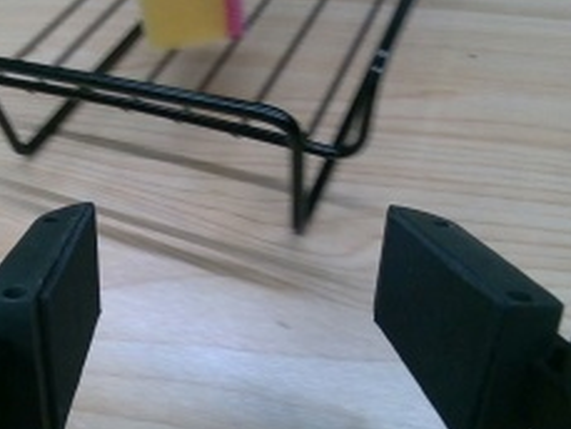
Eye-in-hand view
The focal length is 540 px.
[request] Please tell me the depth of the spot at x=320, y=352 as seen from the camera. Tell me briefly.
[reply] It's roughly 5.5 in from the lens.
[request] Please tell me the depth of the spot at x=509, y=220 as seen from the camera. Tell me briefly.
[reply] It's roughly 6.5 in from the lens.
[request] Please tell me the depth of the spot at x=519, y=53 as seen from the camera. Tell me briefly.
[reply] It's roughly 8.5 in from the lens.
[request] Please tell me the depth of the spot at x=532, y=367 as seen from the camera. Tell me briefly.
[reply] It's roughly 3.1 in from the lens.
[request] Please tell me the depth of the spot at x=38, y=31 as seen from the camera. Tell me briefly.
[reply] It's roughly 9.8 in from the lens.
